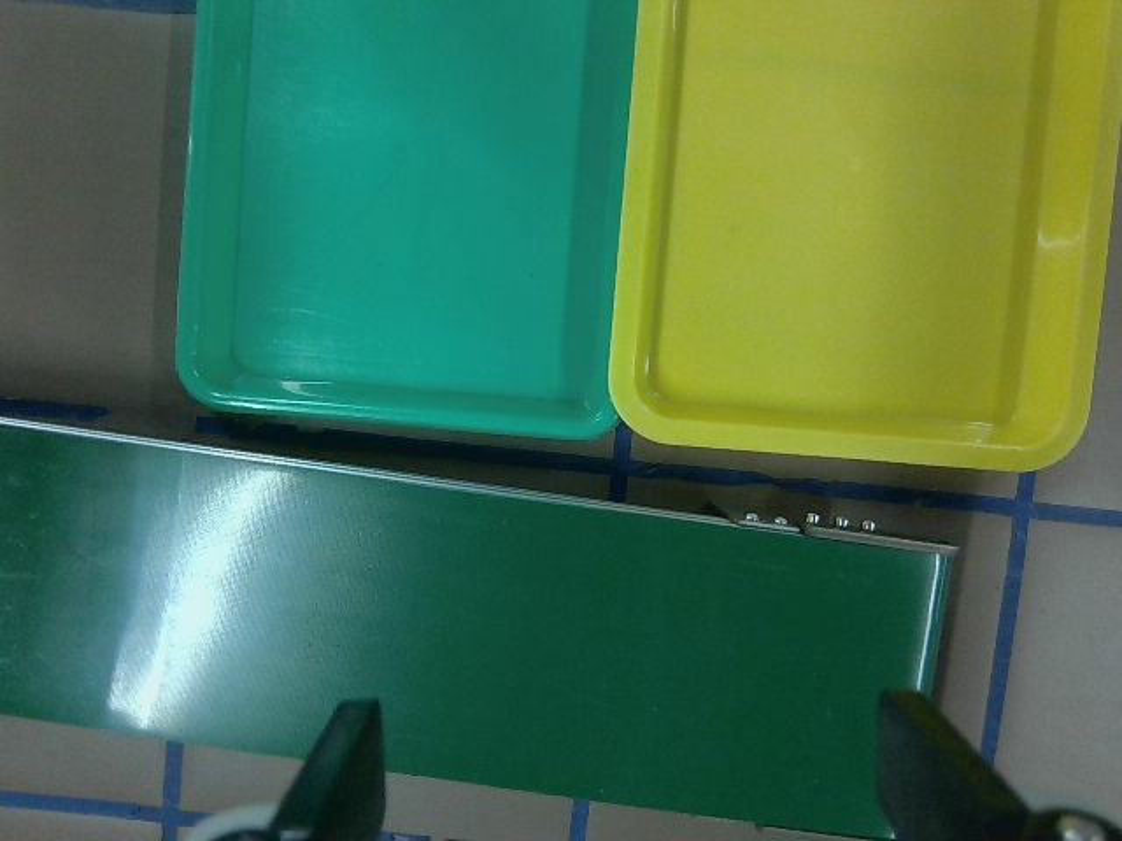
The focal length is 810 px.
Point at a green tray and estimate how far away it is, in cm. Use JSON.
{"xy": [407, 167], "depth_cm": 46.5}
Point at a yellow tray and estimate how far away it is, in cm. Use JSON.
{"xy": [870, 183], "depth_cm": 46.7}
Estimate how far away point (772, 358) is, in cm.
47.2
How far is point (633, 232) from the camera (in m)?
0.444
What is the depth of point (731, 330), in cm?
47.1
